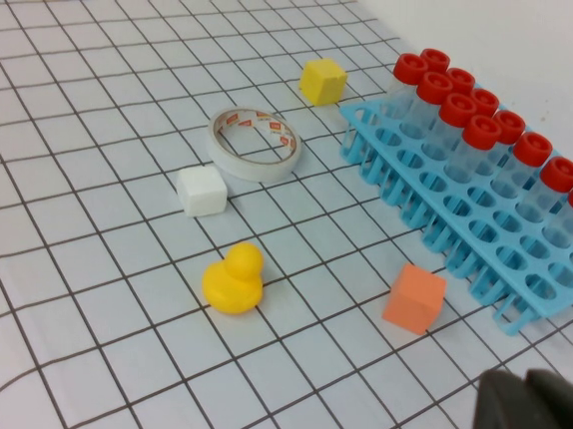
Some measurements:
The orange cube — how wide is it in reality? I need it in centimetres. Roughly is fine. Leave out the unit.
4

